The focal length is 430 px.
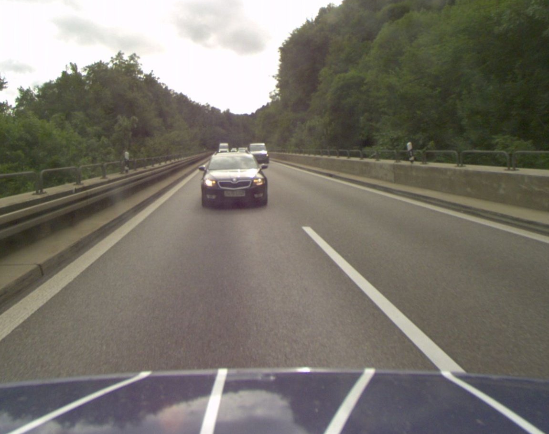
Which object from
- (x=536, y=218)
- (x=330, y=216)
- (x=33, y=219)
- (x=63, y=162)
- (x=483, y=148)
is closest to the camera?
(x=33, y=219)

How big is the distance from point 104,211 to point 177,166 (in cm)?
1549

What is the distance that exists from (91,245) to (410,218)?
269 inches

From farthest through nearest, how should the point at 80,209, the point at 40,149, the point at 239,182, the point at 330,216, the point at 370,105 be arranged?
1. the point at 370,105
2. the point at 40,149
3. the point at 239,182
4. the point at 330,216
5. the point at 80,209

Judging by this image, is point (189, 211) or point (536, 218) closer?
point (536, 218)

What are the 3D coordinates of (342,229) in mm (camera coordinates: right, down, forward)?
(1302, 200, 9080)

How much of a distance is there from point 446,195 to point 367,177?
6.40 m

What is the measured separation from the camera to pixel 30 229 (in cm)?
624

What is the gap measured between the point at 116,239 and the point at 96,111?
164 ft

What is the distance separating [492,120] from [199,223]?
48.0 feet

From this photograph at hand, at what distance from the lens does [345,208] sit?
1182 centimetres

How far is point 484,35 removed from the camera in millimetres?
22754

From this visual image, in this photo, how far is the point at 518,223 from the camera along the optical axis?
337 inches

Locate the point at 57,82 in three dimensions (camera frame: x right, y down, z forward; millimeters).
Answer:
(-27398, -16683, 49964)

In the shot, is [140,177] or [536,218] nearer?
[536,218]

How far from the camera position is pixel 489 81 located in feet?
77.4

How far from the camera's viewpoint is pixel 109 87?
62.1 metres

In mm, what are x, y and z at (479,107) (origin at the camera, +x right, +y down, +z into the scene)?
(8822, -4891, 19768)

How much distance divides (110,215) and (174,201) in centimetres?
374

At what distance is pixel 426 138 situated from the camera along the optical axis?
23.5m

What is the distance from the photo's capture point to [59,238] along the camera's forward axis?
754cm

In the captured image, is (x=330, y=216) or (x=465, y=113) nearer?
(x=330, y=216)

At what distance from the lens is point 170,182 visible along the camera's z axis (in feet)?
64.8
